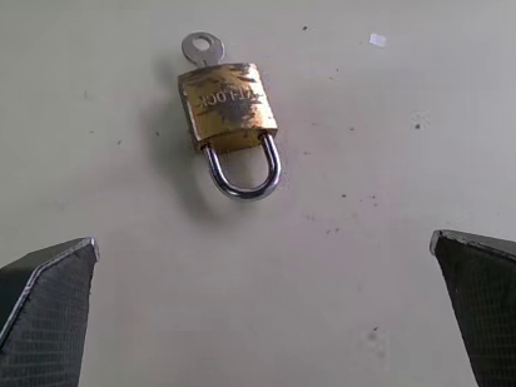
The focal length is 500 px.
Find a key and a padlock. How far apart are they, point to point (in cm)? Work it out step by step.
Key: pixel (199, 49), depth ≈ 16.1 cm
Padlock: pixel (229, 109), depth ≈ 14.2 cm
Difference across the image ≈ 2.6 cm
Depth difference = 16.1 − 14.2 = 1.9 cm
Straight-line distance = √(difference across the image² + depth difference²) = √(2.6² + 1.9²) = 3.2 cm
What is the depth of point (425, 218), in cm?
14.5
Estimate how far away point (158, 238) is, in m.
0.137
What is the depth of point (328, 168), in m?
0.150
